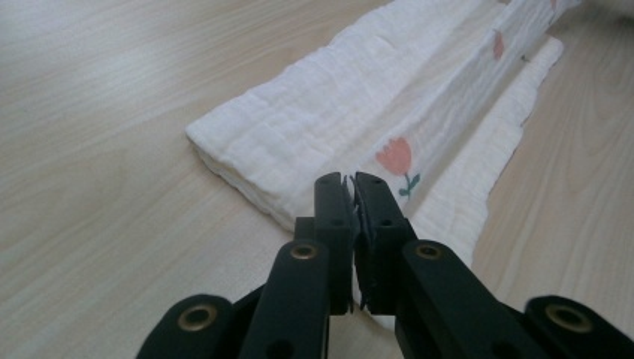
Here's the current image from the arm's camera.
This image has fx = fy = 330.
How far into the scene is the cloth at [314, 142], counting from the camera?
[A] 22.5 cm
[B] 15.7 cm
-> B
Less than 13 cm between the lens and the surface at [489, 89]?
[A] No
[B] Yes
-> A
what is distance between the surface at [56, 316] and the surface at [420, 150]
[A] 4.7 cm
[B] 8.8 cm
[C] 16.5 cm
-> C
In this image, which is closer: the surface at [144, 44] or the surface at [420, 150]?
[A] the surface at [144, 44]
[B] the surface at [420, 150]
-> B
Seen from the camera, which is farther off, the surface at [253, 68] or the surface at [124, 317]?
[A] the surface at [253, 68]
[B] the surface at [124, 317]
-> A
